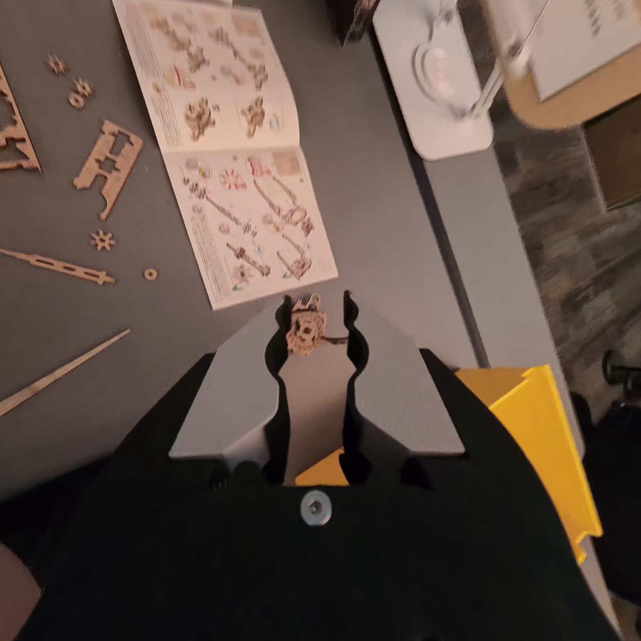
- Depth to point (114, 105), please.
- Point (114, 105) sits about 0.238 meters away.
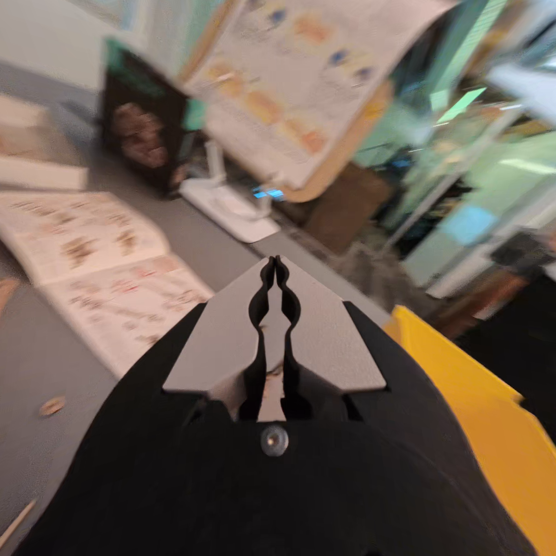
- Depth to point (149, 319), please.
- Point (149, 319) sits about 0.245 meters away.
